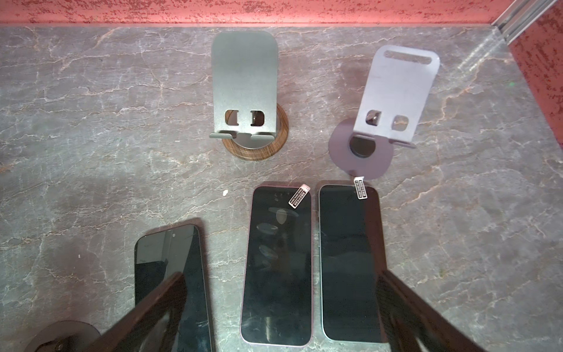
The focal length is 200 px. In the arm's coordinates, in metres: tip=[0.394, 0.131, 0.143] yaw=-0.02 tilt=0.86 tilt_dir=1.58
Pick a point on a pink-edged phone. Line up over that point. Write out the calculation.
Pink-edged phone: at (277, 265)
Spot straight below the gripper: (280, 270)
Error right in the image ≈ -0.003 m
Error up in the image ≈ 0.005 m
Image right, in the arm's axes = (cos(yaw), sin(yaw)) = (cos(-0.02), sin(-0.02)) = (1.000, -0.020)
Image up, in the arm's axes = (-sin(yaw), cos(yaw)) = (0.020, 1.000)
Move = error right × image right + error up × image up = -0.003 × (1.000, -0.020) + 0.005 × (0.020, 1.000) = (-0.003, 0.005) m
Target = tip + move = (0.394, 0.131) + (-0.003, 0.005) = (0.391, 0.136) m
Distance to move = √((-0.003)² + 0.005²) = 0.006 m
Lined up before moving (within 0.02 m)? 0.006 < 0.02, so yes
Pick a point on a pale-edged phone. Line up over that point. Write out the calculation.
Pale-edged phone: at (350, 262)
Spot straight below the gripper: (280, 270)
Error right in the image ≈ 0.075 m
Error up in the image ≈ 0.006 m
Image right, in the arm's axes = (cos(yaw), sin(yaw)) = (cos(-0.02), sin(-0.02)) = (1.000, -0.020)
Image up, in the arm's axes = (-sin(yaw), cos(yaw)) = (0.020, 1.000)
Move = error right × image right + error up × image up = 0.075 × (1.000, -0.020) + 0.006 × (0.020, 1.000) = (0.075, 0.005) m
Target = tip + move = (0.394, 0.131) + (0.075, 0.005) = (0.469, 0.136) m
Distance to move = √(0.075² + 0.005²) = 0.075 m
Lined up before moving (within 0.02 m)? 0.075 ≥ 0.02, so no
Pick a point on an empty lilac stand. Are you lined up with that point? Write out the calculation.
Empty lilac stand: at (396, 94)
Spot straight below the gripper: (280, 270)
Error right in the image ≈ 0.117 m
Error up in the image ≈ 0.147 m
Image right, in the arm's axes = (cos(yaw), sin(yaw)) = (cos(-0.02), sin(-0.02)) = (1.000, -0.020)
Image up, in the arm's axes = (-sin(yaw), cos(yaw)) = (0.020, 1.000)
Move = error right × image right + error up × image up = 0.117 × (1.000, -0.020) + 0.147 × (0.020, 1.000) = (0.120, 0.145) m
Target = tip + move = (0.394, 0.131) + (0.120, 0.145) = (0.514, 0.276) m
Distance to move = √(0.120² + 0.145²) = 0.188 m
Lined up (within 0.02 m)? 0.188 ≥ 0.02, so no
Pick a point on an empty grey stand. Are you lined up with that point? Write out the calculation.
Empty grey stand: at (245, 91)
Spot straight below the gripper: (280, 270)
Error right in the image ≈ -0.033 m
Error up in the image ≈ 0.161 m
Image right, in the arm's axes = (cos(yaw), sin(yaw)) = (cos(-0.02), sin(-0.02)) = (1.000, -0.020)
Image up, in the arm's axes = (-sin(yaw), cos(yaw)) = (0.020, 1.000)
Move = error right × image right + error up × image up = -0.033 × (1.000, -0.020) + 0.161 × (0.020, 1.000) = (-0.030, 0.162) m
Target = tip + move = (0.394, 0.131) + (-0.030, 0.162) = (0.364, 0.293) m
Distance to move = √((-0.030)² + 0.162²) = 0.165 m
Lined up (within 0.02 m)? 0.165 ≥ 0.02, so no
